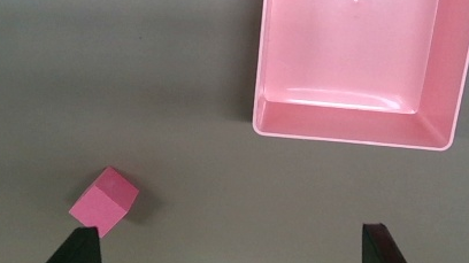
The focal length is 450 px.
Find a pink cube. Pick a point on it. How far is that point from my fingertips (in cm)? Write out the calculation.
Where the fingertips would meet: at (231, 231), depth: about 16.4 cm
Pink cube: at (104, 205), depth: about 60.8 cm
Forward = object depth - fingertip depth = 60.8 - 16.4 = 44.4 cm
Right of the fingertips: about -20.5 cm
Down from the fingertips: about 12.6 cm
Total distance = sqrt(forward^2 + right^2 + down^2) = sqrt(44.4^2 + (-20.5)^2 + 12.6^2) = 50.5 cm
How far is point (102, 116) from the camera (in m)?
0.64
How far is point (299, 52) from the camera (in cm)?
60.9
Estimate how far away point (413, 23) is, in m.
0.59
